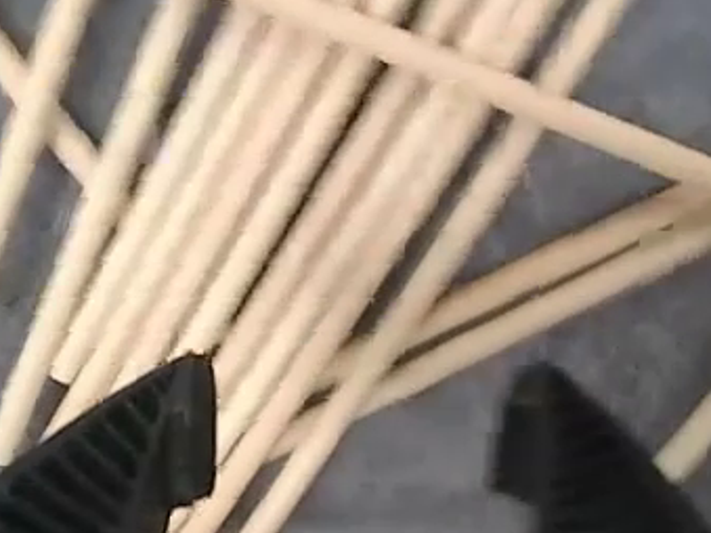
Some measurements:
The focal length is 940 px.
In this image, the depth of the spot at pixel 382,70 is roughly 0.167 meters.
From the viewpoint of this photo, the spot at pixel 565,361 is 0.186 meters away.
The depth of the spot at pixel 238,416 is 0.174 meters.
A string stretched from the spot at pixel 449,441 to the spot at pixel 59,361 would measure 0.076 meters.
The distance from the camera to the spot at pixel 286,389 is 0.174 meters.
